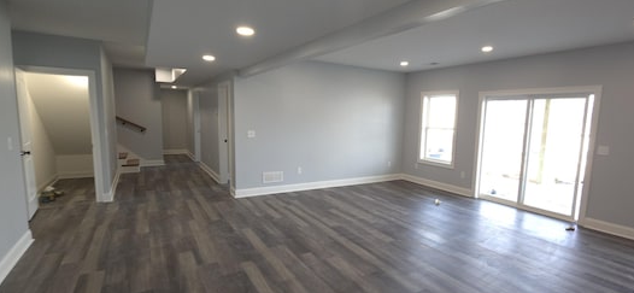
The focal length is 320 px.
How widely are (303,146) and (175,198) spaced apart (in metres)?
2.41

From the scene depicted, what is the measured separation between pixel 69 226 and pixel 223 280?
276 centimetres

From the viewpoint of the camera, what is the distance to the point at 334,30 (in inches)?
123

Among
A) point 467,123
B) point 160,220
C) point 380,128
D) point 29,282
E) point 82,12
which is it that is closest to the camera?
point 29,282

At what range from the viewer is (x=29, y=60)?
15.7ft

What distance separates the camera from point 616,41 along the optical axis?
3.82 meters

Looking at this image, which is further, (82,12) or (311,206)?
(311,206)

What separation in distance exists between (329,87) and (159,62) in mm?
2915

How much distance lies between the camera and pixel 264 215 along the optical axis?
189 inches

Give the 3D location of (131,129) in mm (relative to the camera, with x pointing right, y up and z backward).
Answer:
(-4873, 434, -9025)

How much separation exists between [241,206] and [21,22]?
140 inches

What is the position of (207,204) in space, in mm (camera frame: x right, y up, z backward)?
(-1752, -949, -5376)

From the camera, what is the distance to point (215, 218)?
4.63 m

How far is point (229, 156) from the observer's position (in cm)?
631

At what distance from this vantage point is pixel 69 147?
7.37 m

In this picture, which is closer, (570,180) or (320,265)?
(320,265)

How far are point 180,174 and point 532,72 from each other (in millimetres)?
7660

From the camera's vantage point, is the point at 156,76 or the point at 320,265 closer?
the point at 320,265

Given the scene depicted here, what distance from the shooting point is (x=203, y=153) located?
30.6 feet

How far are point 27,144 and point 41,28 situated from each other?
5.02 ft

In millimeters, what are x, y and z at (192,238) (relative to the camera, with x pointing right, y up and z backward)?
(-1461, -1091, -3917)

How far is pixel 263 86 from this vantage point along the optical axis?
231 inches

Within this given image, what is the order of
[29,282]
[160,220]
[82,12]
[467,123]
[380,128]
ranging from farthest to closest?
[380,128], [467,123], [160,220], [82,12], [29,282]
